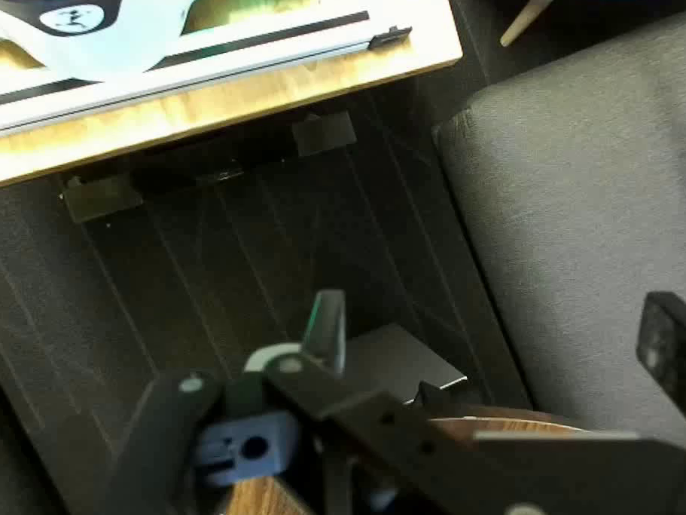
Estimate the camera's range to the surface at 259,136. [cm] 132.6 cm
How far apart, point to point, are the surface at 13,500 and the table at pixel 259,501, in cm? 100.6 cm
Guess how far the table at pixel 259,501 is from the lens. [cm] 32.6 cm
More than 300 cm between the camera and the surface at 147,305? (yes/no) no
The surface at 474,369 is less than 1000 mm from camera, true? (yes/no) no
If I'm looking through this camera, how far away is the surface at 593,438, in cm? 9.5 cm
